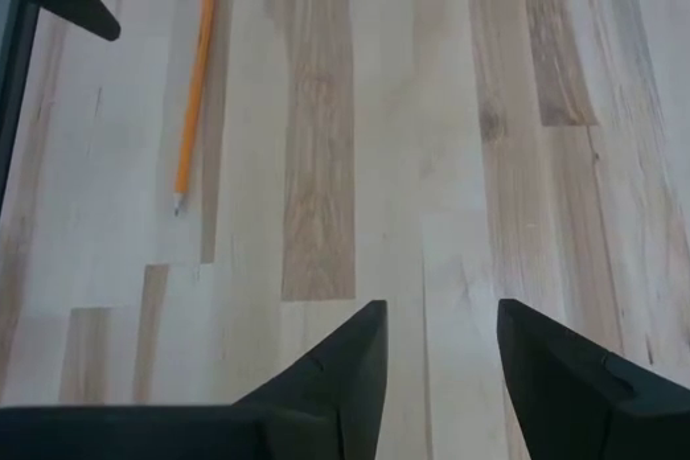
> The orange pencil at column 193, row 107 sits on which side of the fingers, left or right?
Pretty sure it's left.
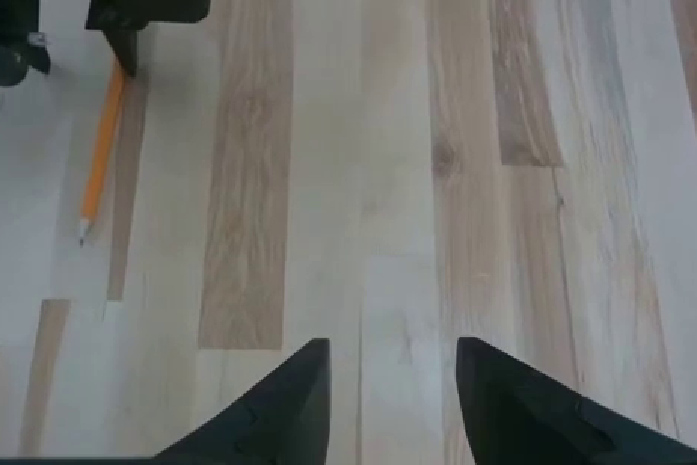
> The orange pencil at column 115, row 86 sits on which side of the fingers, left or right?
Pretty sure it's left.
